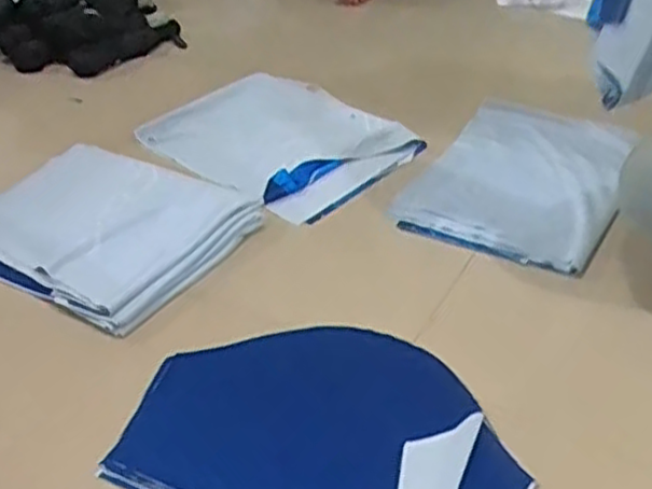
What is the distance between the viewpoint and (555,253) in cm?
107.9

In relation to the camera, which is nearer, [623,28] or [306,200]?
[623,28]

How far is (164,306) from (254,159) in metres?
0.395

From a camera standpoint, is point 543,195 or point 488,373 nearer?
point 488,373

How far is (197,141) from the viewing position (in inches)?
55.19

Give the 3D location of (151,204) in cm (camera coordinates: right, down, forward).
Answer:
(-26.3, -6.1, 117.3)

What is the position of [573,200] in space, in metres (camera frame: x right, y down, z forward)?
(0.379, -0.067, 1.201)

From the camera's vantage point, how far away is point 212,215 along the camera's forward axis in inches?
45.42

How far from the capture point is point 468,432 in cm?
82.0

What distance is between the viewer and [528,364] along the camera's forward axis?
3.037 ft

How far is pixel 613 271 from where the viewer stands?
105.4 centimetres

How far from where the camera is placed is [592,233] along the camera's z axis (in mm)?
1121

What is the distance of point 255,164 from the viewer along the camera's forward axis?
4.435ft

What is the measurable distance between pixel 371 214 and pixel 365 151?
0.643ft

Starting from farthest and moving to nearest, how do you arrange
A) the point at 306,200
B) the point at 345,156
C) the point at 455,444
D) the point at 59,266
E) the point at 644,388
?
the point at 345,156 → the point at 306,200 → the point at 59,266 → the point at 644,388 → the point at 455,444

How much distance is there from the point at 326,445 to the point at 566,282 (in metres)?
0.419

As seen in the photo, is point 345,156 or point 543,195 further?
point 345,156

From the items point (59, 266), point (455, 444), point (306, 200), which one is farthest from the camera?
point (306, 200)

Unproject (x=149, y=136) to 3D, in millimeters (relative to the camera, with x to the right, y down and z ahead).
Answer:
(-315, -193, 1390)

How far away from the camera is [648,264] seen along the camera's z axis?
1.067 m

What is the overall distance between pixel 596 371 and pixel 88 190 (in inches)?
30.64

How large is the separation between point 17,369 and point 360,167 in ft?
2.014

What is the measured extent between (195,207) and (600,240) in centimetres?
59.3
